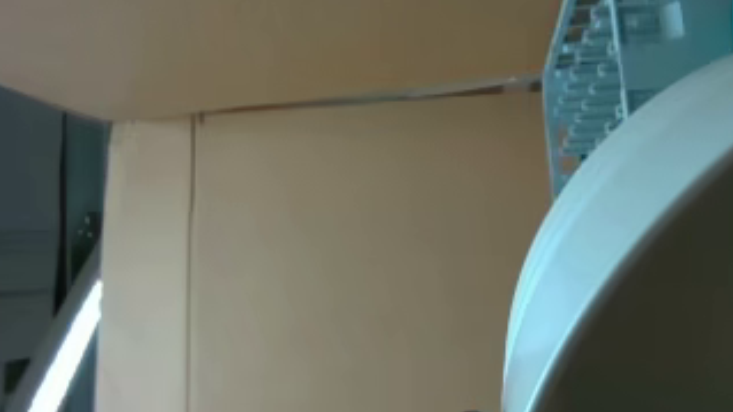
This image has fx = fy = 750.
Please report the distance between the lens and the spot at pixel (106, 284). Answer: about 122.0 cm
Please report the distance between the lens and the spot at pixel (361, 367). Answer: about 116.5 cm
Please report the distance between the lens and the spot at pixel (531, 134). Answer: about 120.2 cm
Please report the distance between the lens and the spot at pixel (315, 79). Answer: about 108.1 cm
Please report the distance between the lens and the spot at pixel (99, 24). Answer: about 80.8 cm
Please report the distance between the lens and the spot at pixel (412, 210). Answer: about 119.7 cm
